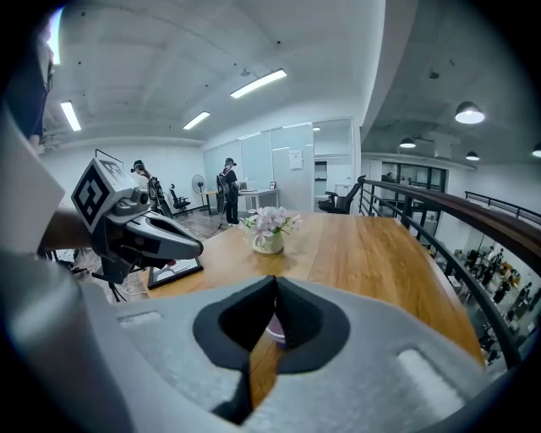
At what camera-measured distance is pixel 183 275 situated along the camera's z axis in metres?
0.355

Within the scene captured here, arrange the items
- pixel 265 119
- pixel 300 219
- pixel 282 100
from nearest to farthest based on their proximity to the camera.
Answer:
pixel 300 219
pixel 282 100
pixel 265 119

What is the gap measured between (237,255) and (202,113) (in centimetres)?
384.0

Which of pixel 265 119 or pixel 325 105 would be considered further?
pixel 265 119

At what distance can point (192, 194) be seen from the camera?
15.312 ft

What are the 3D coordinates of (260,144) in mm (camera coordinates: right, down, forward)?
(-343, -2000, 3368)

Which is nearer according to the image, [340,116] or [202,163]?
[340,116]

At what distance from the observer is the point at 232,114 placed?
133.26 inches

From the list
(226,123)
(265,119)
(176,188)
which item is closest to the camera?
(265,119)

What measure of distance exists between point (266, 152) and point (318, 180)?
8.777 ft

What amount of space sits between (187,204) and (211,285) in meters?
5.027

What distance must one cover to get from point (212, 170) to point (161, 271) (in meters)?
5.079

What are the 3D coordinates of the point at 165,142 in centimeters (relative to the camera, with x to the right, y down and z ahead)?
(-406.6, -271.4, 359.8)

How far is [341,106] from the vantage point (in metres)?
2.125

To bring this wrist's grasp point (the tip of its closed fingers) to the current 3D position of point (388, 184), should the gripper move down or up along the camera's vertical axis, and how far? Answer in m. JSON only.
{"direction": "up", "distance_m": 0.377}

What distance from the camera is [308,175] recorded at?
302.3 cm

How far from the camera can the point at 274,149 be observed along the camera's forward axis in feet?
10.617

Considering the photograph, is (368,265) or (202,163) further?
(202,163)

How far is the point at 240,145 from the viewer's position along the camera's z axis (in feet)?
12.144

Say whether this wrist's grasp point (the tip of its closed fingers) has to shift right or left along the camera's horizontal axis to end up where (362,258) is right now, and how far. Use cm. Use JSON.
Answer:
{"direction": "right", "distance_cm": 32.6}

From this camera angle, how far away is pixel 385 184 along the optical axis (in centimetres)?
116.9

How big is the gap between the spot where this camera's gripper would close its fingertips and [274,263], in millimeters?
342

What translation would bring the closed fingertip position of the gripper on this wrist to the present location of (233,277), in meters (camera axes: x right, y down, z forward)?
(-0.115, 0.146, 0.260)

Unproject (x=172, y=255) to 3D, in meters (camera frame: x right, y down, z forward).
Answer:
(-0.132, 0.055, 0.139)

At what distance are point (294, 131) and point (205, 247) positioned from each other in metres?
3.325

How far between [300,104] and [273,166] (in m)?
1.743

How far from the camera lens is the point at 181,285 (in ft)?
1.048
